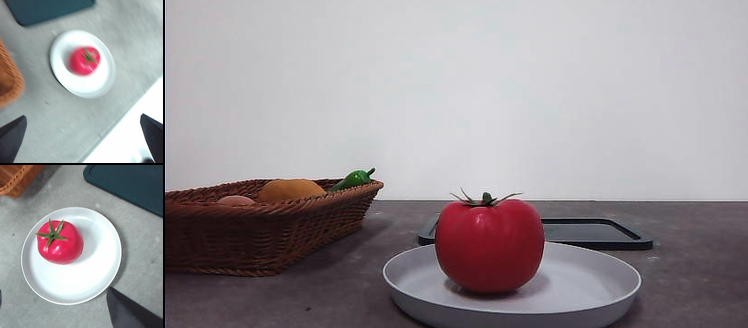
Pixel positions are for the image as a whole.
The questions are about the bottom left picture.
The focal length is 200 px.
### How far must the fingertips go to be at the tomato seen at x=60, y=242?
8.1 in.

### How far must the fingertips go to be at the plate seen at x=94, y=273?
9.2 in.

